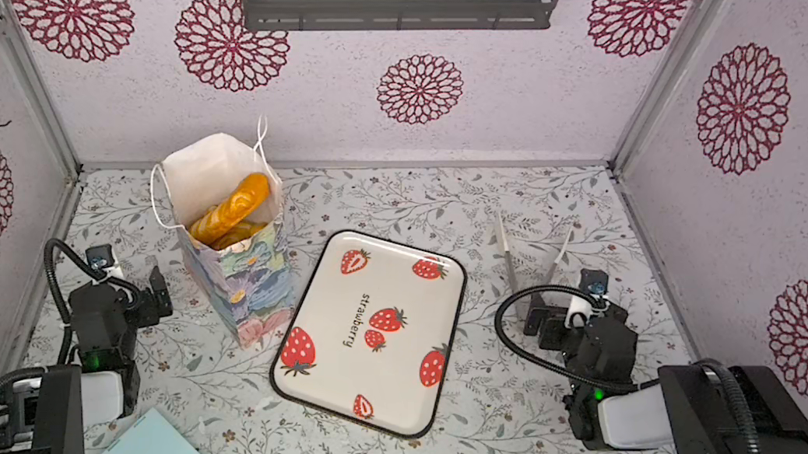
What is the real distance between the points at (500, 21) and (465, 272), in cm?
43.5
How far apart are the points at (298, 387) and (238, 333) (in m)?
0.13
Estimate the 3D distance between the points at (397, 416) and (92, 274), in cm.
50.0
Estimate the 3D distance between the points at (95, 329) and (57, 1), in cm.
60.9
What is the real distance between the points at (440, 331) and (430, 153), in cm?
45.0
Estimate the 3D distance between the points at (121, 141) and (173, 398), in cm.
59.0
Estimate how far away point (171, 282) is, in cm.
105.8
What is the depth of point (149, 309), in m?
0.86
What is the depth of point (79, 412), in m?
0.52
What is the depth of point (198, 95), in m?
1.15
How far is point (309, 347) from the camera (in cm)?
97.0
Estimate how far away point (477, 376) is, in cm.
94.0
